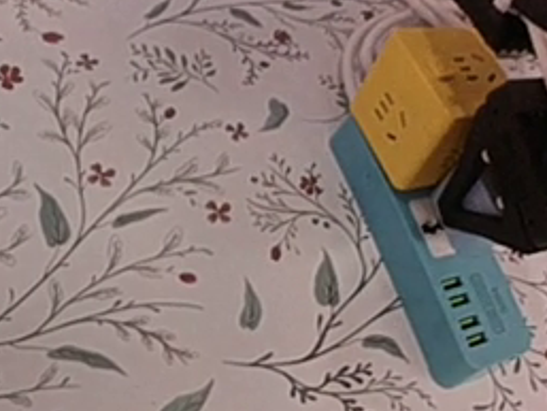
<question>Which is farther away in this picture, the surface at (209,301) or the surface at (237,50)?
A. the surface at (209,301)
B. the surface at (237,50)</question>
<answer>B</answer>
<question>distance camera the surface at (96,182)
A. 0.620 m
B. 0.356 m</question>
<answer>B</answer>
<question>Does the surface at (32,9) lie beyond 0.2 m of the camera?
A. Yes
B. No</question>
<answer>A</answer>
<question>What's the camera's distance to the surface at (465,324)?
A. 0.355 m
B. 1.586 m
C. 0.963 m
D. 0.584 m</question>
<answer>A</answer>
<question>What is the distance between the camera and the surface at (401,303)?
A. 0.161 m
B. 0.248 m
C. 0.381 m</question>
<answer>C</answer>
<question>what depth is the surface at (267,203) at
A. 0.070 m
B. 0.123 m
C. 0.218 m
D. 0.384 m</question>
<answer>D</answer>
